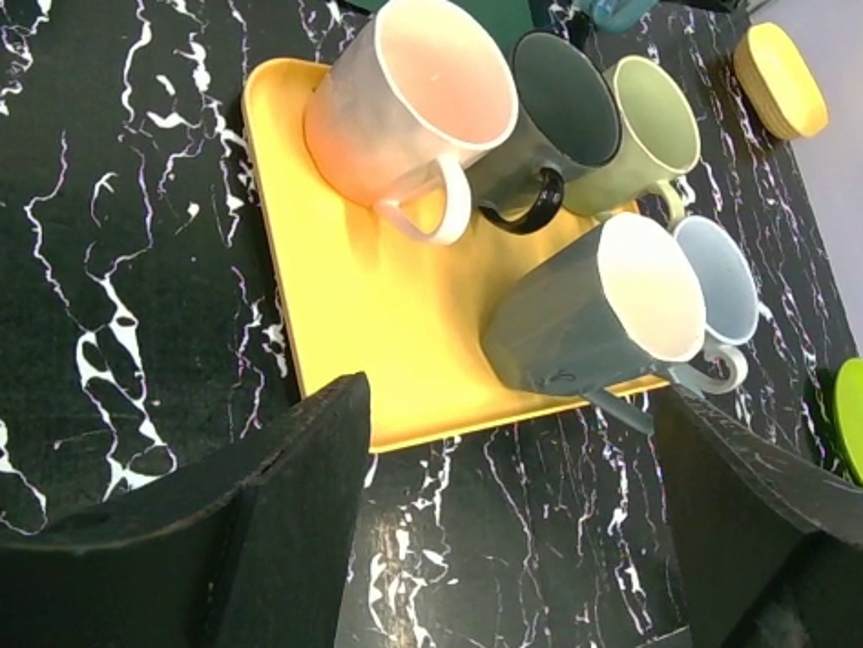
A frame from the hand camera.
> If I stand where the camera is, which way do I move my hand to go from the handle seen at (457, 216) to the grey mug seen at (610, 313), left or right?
Right
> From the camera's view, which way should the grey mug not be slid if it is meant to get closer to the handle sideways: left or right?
Right
